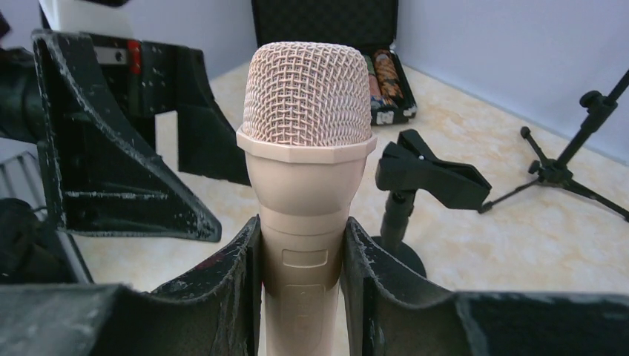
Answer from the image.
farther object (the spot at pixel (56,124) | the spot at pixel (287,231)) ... The spot at pixel (56,124)
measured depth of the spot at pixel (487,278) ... 40 cm
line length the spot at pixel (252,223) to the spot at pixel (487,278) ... 38 cm
